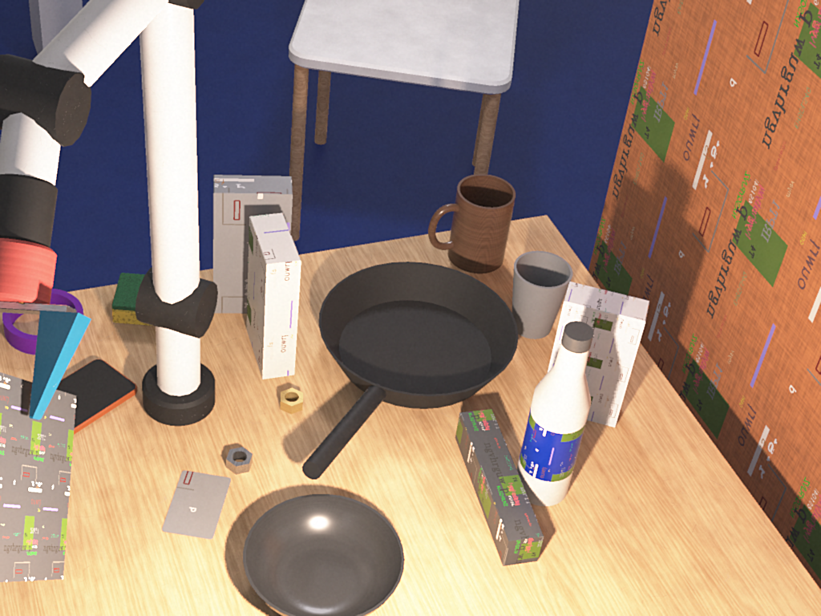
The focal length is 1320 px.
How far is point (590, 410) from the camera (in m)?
1.53
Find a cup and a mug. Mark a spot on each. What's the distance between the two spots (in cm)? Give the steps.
Cup: pixel (535, 299), depth ≈ 159.3 cm
Mug: pixel (477, 224), depth ≈ 168.0 cm
Difference in the image plane ≈ 11.7 cm
Depth difference = 168.0 − 159.3 = 8.7 cm
Distance = √(difference in the image plane² + depth difference²) = √(11.7² + 8.7²) = 14.6 cm
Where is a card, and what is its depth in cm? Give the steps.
Position in the image: (196, 504)
Edges: (173, 497), (221, 512)
Apparent size = √((221 − 173)² + (512 − 497)²) = 50 px
Physical size ≈ 5.4 cm
Distance from the camera = focal length × physical size / apparent size = 1320 × 5.4 / 50 = 142.6 cm
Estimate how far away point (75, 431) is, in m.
1.45
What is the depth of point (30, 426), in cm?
105.3
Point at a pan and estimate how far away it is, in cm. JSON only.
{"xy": [410, 342], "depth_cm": 161.2}
